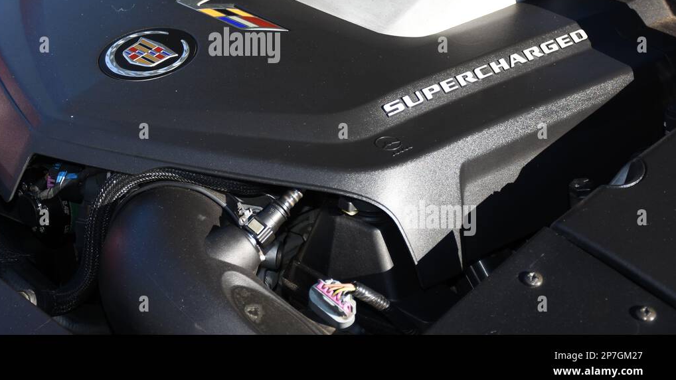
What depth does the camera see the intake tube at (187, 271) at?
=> 4.0 ft from the camera.
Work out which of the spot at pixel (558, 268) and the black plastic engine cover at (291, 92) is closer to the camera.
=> It's the spot at pixel (558, 268).
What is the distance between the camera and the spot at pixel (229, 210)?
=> Roughly 4.2 ft.
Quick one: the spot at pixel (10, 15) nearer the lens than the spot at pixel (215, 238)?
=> no
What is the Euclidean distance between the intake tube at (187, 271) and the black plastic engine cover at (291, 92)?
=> ~0.7 ft
